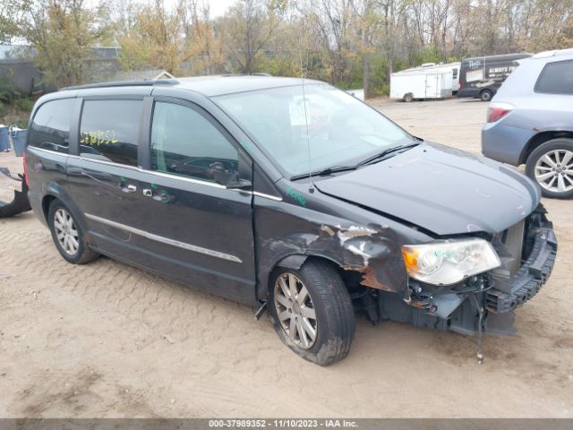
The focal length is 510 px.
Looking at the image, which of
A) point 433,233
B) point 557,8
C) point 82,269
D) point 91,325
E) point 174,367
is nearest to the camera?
point 433,233

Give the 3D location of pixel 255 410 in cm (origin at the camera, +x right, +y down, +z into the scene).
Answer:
(-18, 116, 303)

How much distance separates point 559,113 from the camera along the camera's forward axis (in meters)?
6.38

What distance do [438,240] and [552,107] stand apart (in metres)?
4.68

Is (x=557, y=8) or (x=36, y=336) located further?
(x=557, y=8)

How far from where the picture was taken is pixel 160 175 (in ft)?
12.9

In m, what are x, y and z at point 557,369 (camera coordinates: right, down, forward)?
(1.67, 0.95, 3.15)

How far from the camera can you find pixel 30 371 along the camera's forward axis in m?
3.59

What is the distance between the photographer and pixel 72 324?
4199mm

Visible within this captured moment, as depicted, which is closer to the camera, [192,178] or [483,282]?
[483,282]

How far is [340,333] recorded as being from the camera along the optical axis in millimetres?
3139

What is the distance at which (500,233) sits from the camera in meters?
3.13

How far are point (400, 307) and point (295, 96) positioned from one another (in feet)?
6.19

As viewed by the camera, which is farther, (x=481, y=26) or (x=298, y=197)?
(x=481, y=26)

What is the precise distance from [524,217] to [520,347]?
906 millimetres

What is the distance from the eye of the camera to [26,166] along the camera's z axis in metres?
5.65

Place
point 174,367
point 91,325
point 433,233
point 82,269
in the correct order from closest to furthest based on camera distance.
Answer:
point 433,233 → point 174,367 → point 91,325 → point 82,269

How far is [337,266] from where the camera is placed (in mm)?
3189

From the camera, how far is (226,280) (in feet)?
12.2

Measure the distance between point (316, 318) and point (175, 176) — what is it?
154 centimetres

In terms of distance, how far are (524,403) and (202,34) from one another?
38.6 metres

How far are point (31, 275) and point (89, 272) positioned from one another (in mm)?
623

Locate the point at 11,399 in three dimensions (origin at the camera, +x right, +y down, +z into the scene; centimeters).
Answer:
(-178, 119, 329)
